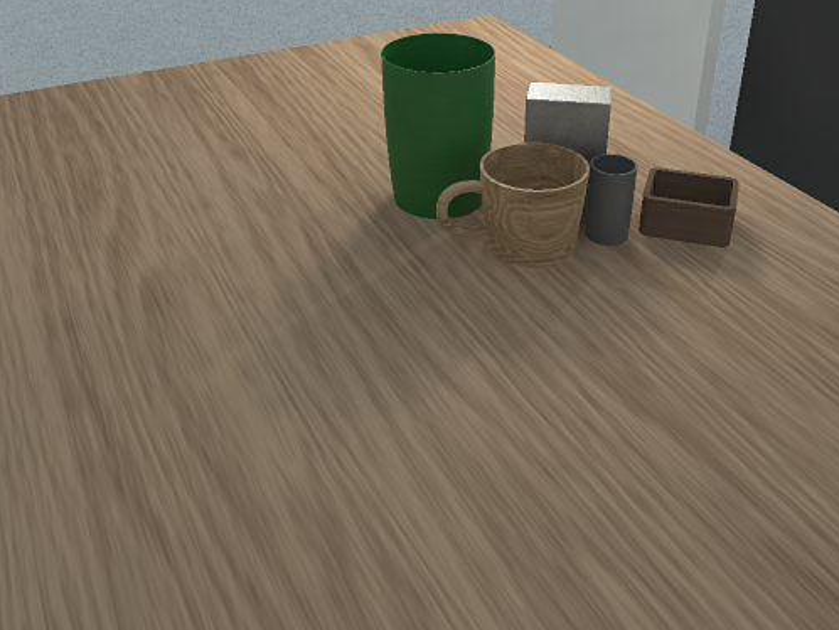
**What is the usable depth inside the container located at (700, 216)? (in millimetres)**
33 mm

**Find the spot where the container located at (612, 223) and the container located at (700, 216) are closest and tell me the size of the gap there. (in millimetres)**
10 mm

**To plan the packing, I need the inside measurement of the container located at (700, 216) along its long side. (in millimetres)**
71 mm

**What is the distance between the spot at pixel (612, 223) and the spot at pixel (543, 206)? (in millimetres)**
87 mm

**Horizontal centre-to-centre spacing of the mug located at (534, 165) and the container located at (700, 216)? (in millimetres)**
151 mm

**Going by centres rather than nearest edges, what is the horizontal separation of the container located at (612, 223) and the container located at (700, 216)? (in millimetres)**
79 mm

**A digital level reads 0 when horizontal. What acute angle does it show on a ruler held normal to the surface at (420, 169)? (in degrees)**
3 degrees

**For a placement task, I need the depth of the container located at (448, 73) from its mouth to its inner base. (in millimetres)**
145 mm

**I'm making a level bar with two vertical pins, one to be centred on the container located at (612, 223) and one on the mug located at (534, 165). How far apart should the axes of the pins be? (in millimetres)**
72 mm

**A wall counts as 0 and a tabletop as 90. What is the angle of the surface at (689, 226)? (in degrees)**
0 degrees

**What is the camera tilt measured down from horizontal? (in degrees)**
36 degrees

